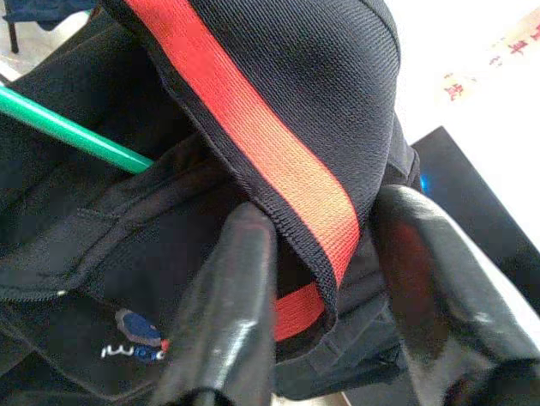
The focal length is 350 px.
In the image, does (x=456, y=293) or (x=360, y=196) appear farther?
(x=360, y=196)

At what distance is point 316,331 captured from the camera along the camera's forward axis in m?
0.10

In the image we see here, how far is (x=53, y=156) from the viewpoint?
128 mm

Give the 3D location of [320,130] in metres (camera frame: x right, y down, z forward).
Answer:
(0.014, -0.019, 0.093)

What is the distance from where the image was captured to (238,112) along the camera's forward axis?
0.09 metres

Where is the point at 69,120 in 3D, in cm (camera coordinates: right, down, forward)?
(-6.7, -2.7, 11.4)

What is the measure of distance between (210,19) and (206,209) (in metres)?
0.06

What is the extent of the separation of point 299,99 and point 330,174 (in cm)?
2.2

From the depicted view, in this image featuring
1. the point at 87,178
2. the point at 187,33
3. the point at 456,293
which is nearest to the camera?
the point at 456,293

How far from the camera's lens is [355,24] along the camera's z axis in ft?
0.31

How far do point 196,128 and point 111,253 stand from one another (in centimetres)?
5.9

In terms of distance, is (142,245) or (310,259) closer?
(310,259)

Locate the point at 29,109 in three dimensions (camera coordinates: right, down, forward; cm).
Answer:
(-7.6, -3.0, 10.8)

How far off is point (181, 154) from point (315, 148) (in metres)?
0.05

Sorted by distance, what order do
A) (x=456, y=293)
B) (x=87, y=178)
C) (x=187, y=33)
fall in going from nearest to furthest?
(x=456, y=293)
(x=187, y=33)
(x=87, y=178)

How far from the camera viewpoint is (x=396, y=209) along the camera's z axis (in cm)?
8.6

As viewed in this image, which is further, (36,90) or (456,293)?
(36,90)

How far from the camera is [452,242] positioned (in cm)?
6.5

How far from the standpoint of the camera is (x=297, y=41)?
9.1 cm

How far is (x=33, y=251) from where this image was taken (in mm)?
115

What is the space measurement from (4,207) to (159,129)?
0.07m

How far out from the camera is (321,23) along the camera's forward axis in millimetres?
92

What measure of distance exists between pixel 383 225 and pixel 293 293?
3.3 cm
